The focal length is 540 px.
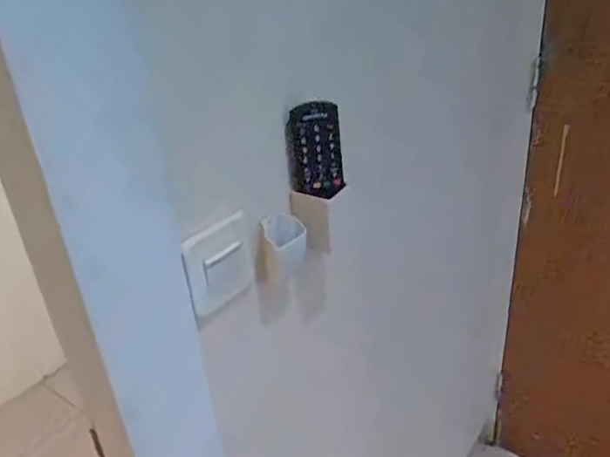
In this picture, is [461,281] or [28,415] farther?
[28,415]

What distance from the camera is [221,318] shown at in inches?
24.56

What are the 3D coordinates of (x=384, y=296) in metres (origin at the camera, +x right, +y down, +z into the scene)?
(0.078, 0.067, 0.536)

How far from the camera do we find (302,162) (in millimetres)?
571

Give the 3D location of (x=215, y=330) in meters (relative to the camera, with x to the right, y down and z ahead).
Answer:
(-0.104, 0.119, 0.630)

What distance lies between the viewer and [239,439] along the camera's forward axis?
2.187 feet

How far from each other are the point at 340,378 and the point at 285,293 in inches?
4.55

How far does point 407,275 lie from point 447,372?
0.418 ft

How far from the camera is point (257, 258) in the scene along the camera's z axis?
22.38 inches

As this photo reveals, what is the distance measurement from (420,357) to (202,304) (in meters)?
0.230

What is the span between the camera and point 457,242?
1.429 feet

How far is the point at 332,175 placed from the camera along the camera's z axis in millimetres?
584

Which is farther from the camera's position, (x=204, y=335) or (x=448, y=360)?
(x=204, y=335)

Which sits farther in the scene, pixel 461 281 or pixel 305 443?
pixel 305 443

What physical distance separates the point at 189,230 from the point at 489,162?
14.47 inches

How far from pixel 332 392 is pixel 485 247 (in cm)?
28.2

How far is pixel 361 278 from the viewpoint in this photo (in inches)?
21.12

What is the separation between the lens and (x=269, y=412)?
651 mm

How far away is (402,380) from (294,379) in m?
0.128

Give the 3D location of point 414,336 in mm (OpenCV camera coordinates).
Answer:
(111, 109, 546)

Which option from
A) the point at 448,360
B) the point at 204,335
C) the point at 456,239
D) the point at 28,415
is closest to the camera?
the point at 456,239

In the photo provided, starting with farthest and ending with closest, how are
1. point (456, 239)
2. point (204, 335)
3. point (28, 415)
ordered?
point (28, 415) > point (204, 335) > point (456, 239)

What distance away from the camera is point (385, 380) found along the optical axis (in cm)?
59.1
